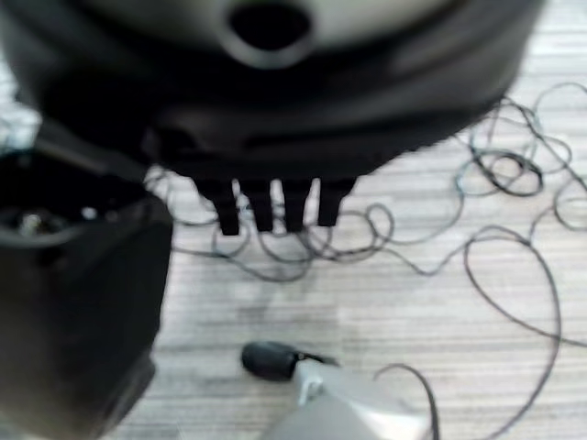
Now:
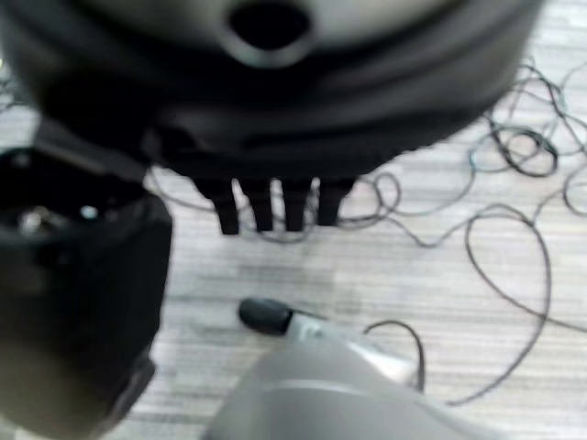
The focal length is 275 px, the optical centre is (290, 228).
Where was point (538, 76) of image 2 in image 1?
[510, 102]
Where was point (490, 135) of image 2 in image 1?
[472, 160]
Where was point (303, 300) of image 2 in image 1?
[307, 340]
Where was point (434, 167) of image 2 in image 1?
[423, 195]
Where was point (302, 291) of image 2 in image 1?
[305, 331]
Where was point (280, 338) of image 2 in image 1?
[287, 384]
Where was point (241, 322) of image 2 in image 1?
[245, 369]
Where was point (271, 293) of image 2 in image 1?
[273, 336]
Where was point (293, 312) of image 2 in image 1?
[299, 354]
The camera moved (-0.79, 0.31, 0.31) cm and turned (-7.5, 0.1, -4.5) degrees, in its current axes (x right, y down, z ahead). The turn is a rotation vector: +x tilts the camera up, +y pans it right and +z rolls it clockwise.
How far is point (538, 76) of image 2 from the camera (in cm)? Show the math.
Match in image 1: (510, 102)
Lens distortion: small
With the camera's turn undone = (510, 102) rotated by (7.5, -0.1, 4.5) degrees = (536, 75)
Shift in x = 536 − 538 = -2 px, too small to triangulate
Depth ≈ 65.1 cm
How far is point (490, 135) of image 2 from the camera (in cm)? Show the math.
Match in image 1: (472, 160)
Lens distortion: small
With the camera's turn undone = (472, 160) rotated by (7.5, -0.1, 4.5) degrees = (485, 136)
Shift in x = 485 − 490 = -5 px, too small to triangulate
Depth ≈ 61.1 cm
